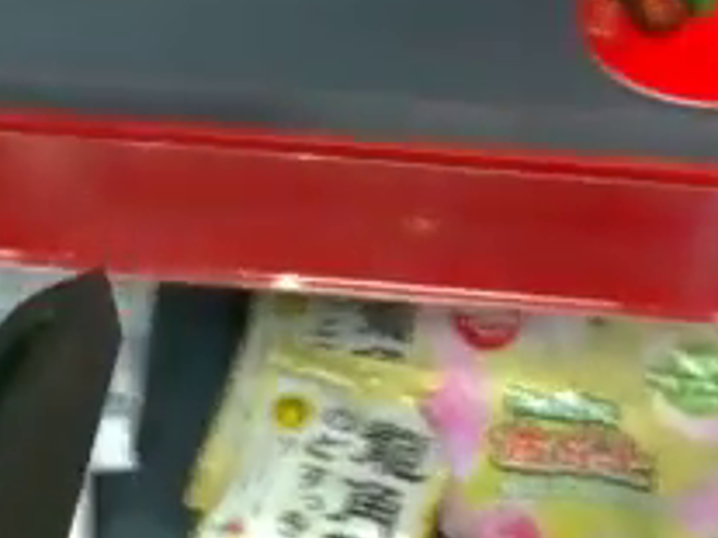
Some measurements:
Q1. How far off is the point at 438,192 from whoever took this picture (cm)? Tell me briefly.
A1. From the lens, the point at 438,192 is about 26 centimeters away.

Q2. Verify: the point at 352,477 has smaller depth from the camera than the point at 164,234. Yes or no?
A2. No

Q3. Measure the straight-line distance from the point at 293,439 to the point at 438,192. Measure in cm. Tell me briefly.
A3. The Euclidean distance from the point at 293,439 to the point at 438,192 measures 42 centimeters.

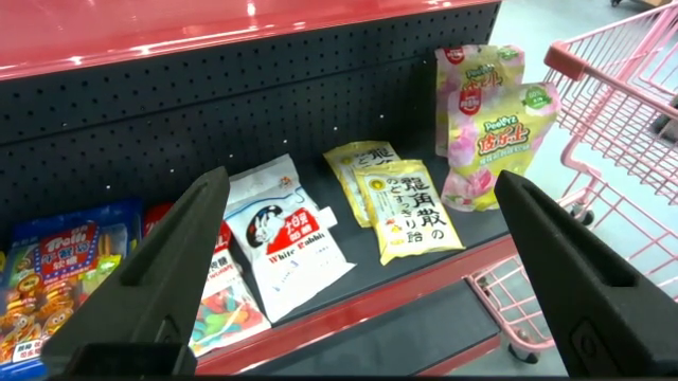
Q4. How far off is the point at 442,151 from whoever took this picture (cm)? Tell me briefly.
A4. From the lens, the point at 442,151 is about 66 centimeters away.

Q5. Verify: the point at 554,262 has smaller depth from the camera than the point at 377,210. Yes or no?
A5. Yes

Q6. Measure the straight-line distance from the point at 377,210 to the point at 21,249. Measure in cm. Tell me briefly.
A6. The Euclidean distance from the point at 377,210 to the point at 21,249 measures 51 centimeters.

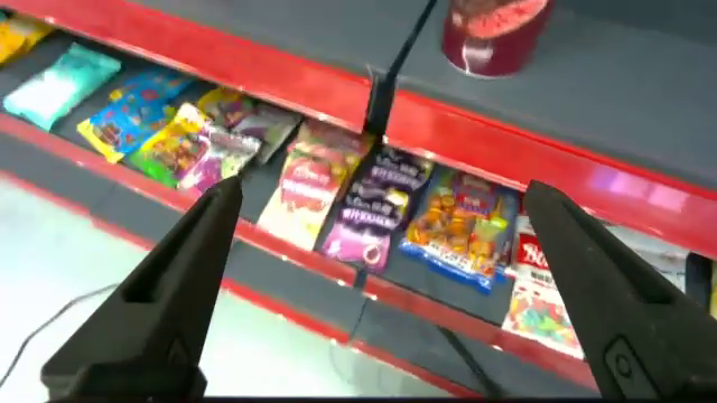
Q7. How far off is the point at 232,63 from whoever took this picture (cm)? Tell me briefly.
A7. From the lens, the point at 232,63 is about 29 centimeters away.

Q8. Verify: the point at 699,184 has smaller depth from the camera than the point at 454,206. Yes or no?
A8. Yes

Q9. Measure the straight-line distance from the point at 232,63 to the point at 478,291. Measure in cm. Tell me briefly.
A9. The Euclidean distance from the point at 232,63 to the point at 478,291 measures 49 centimeters.

